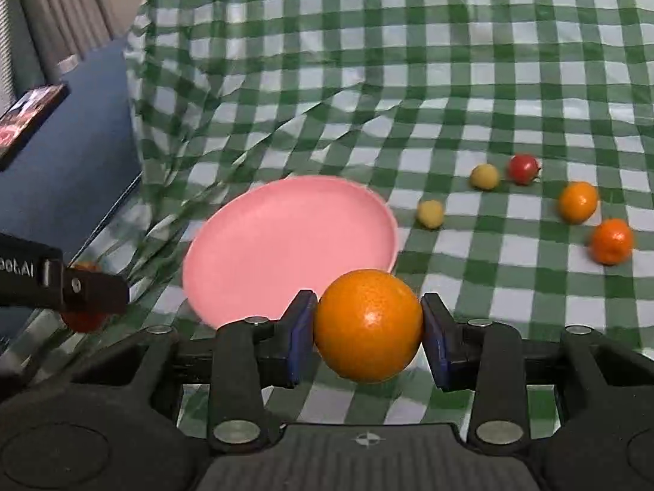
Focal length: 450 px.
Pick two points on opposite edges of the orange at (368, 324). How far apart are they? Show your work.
True size ≈ 3.4 cm
Edges: (368, 268), (368, 383)
Apparent size = 383 - 268 = 115 px
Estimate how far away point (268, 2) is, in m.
0.620
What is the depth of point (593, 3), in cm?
51.5
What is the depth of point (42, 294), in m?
0.115
